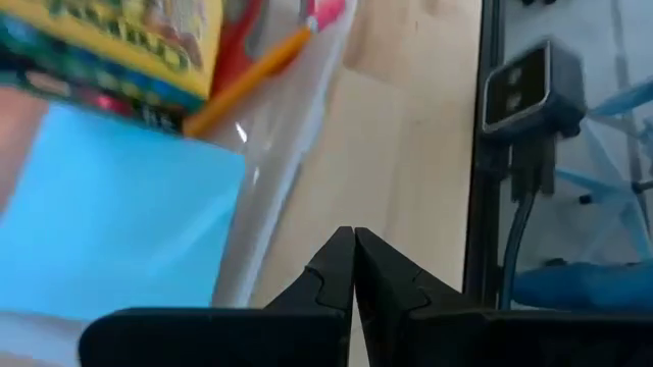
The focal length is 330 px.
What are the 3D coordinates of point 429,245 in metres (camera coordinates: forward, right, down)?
(0.180, 0.055, 0.032)

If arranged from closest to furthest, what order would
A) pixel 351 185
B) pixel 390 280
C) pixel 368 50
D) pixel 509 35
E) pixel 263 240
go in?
pixel 390 280 → pixel 263 240 → pixel 351 185 → pixel 368 50 → pixel 509 35

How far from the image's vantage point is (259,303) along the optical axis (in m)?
0.148

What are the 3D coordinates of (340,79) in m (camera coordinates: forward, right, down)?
(0.196, 0.007, -0.064)

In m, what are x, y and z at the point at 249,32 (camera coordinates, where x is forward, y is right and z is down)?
(0.184, -0.044, -0.087)

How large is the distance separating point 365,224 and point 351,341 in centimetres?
5.6

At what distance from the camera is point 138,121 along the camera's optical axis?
0.133 meters

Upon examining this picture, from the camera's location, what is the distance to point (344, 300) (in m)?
0.061

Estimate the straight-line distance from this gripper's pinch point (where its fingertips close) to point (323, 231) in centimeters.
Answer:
5.8

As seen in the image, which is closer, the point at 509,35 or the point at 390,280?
the point at 390,280

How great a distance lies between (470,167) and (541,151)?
3.8cm

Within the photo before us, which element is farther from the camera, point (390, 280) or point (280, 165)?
point (280, 165)

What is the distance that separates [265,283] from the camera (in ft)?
0.496

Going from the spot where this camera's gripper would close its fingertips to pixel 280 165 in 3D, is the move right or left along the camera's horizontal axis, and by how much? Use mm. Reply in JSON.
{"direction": "left", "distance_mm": 35}

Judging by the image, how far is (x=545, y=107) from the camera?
16.7 cm

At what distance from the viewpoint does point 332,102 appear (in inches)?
7.48

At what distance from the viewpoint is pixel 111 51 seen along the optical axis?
0.363 ft

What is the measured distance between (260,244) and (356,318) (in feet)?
0.188

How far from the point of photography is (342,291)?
0.065 m

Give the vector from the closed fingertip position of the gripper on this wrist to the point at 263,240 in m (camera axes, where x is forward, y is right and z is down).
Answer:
(0.047, -0.041, 0.006)

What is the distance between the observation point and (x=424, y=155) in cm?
19.7

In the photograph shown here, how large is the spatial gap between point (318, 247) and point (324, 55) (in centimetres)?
11.4

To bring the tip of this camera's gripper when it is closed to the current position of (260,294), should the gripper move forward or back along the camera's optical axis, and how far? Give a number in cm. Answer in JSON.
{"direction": "forward", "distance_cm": 4.0}

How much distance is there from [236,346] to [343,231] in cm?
6.8

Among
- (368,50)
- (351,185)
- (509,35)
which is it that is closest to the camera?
(351,185)

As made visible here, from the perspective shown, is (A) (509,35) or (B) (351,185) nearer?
(B) (351,185)

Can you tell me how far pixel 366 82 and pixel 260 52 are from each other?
2.54 inches
